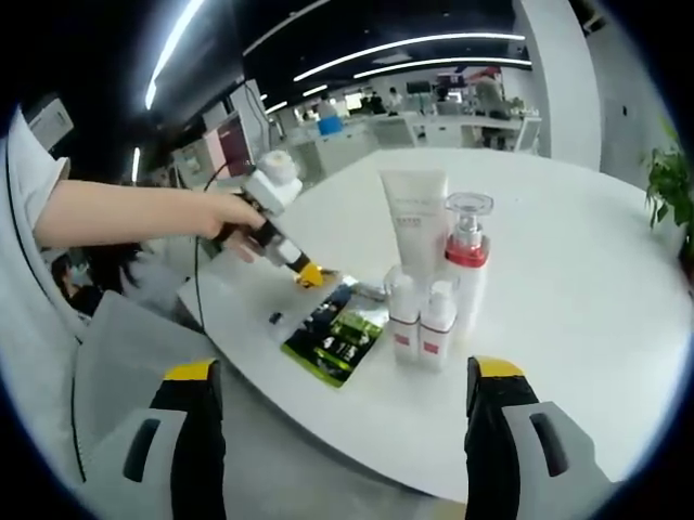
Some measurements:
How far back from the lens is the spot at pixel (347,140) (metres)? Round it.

2.54 metres

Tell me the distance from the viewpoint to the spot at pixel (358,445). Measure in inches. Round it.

7 inches

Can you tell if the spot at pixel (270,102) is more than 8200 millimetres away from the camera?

nope

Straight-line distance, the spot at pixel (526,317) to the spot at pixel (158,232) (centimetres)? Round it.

47 centimetres

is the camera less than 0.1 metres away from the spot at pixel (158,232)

nope

